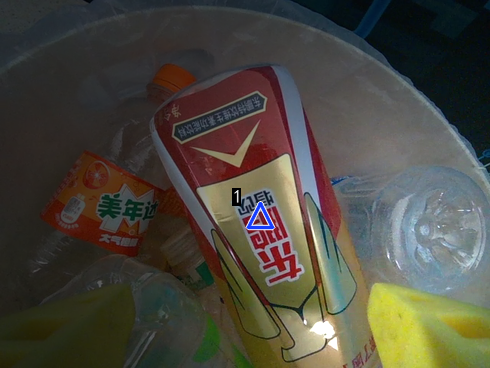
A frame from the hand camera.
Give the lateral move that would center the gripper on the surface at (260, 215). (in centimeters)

0.4cm to the right, more or less.

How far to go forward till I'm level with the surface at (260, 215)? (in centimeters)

3.2cm along the approach axis.

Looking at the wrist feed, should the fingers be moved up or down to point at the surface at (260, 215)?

Head up to aim at the surface at (260, 215).

